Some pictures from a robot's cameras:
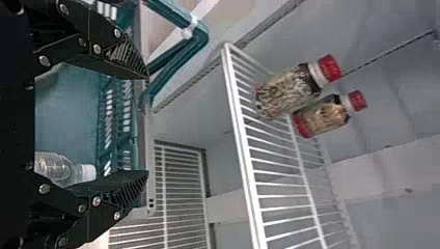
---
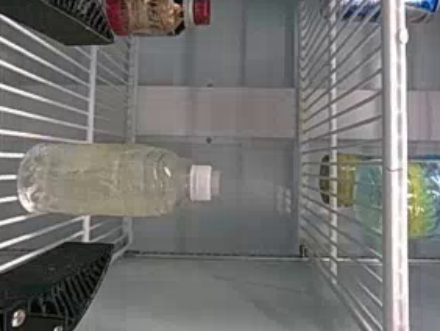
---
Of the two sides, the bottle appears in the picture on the left.
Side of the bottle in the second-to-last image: right.
